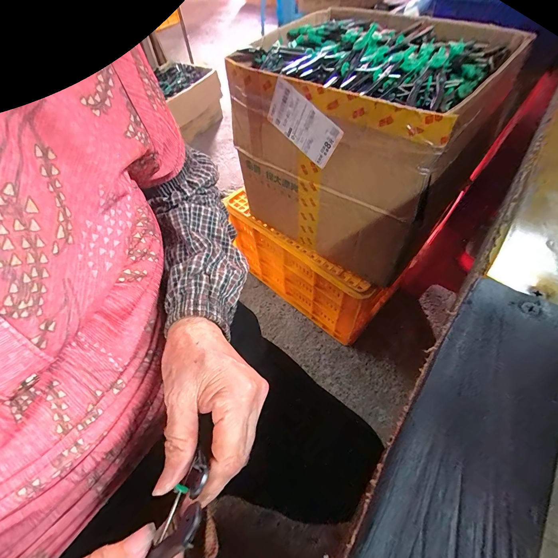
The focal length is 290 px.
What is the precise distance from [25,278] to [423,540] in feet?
0.68

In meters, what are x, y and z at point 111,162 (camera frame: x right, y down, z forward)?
(-0.103, -0.071, 0.176)

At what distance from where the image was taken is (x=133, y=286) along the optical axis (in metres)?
0.21

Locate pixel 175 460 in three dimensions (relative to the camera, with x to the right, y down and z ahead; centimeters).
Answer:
(-6.5, 11.4, 18.0)

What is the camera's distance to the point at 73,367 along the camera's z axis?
0.18 m

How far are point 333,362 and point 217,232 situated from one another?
0.61 meters

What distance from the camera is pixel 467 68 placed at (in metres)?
0.49

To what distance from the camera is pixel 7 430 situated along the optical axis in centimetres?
16.0

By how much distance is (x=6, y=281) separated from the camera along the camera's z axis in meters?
0.14

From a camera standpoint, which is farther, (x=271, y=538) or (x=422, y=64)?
(x=271, y=538)

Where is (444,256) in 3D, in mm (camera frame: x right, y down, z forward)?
(410, -56, 713)

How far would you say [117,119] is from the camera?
0.19 meters

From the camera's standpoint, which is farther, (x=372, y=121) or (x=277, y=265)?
(x=277, y=265)

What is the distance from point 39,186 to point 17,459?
0.522 ft

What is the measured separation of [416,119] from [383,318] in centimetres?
68.3

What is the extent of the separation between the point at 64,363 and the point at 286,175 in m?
0.48

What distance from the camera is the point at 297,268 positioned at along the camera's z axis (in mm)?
742

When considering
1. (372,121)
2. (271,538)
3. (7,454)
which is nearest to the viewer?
(7,454)

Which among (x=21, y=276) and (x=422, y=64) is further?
(x=422, y=64)

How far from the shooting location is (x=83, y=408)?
0.636 feet

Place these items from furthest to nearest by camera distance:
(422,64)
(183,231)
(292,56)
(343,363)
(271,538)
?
(343,363) → (271,538) → (292,56) → (422,64) → (183,231)

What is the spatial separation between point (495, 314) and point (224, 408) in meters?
0.16

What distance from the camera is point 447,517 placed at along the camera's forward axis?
104 millimetres
